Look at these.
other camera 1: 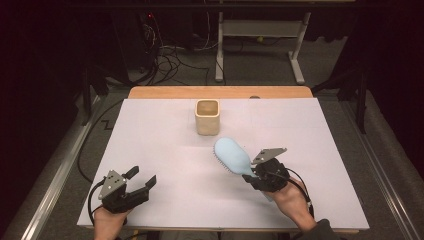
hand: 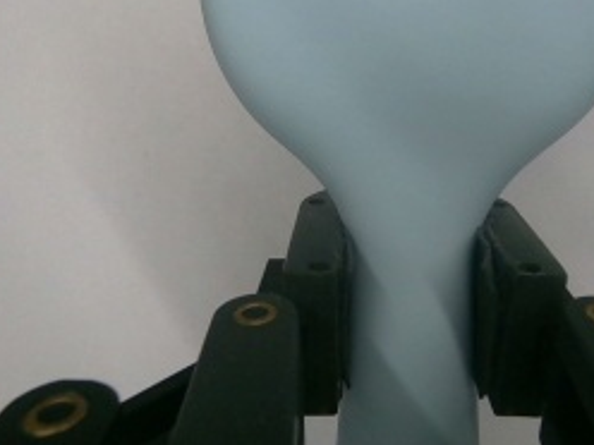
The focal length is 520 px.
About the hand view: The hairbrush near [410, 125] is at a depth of 0.070 m.
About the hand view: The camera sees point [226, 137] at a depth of 0.184 m.
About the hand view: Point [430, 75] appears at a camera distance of 0.067 m.
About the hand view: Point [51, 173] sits 0.187 m from the camera.
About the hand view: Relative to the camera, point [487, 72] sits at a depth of 0.066 m.
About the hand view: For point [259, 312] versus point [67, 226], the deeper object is point [67, 226].
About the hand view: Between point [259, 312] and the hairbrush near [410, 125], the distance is 0.033 m.
